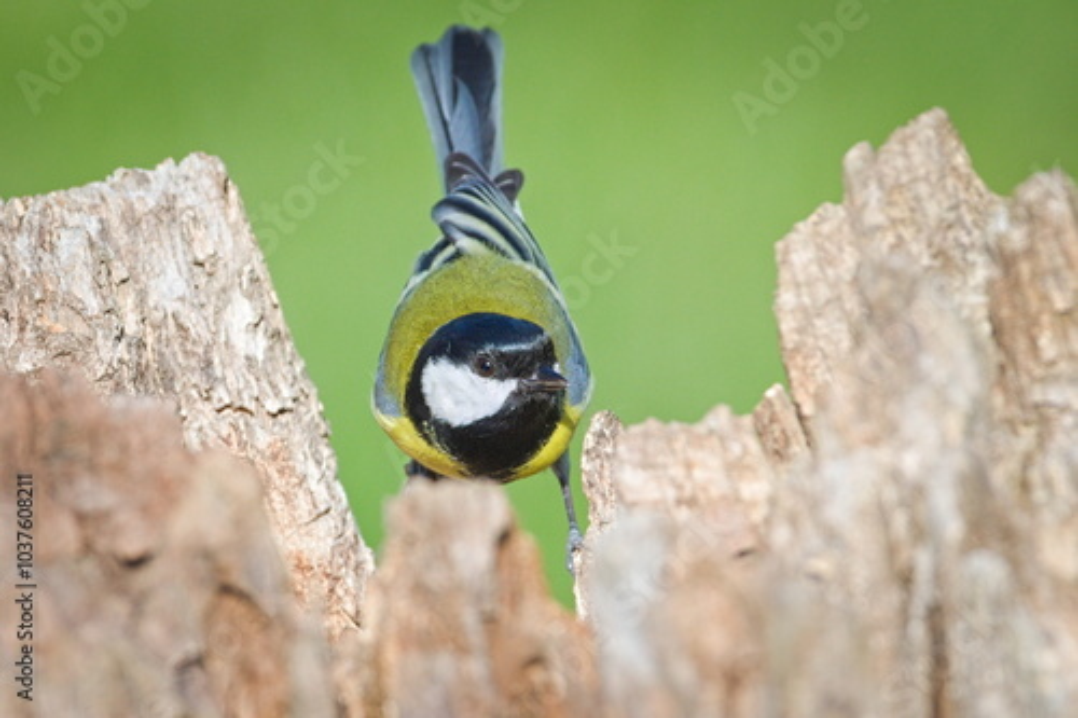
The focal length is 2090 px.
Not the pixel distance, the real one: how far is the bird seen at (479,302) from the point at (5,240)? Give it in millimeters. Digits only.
133
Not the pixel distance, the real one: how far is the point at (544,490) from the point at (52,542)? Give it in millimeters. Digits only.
315
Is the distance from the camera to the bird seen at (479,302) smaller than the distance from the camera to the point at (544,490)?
Yes
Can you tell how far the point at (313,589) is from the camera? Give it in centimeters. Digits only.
39.4
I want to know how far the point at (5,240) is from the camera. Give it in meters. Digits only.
0.415
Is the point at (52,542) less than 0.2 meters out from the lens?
No
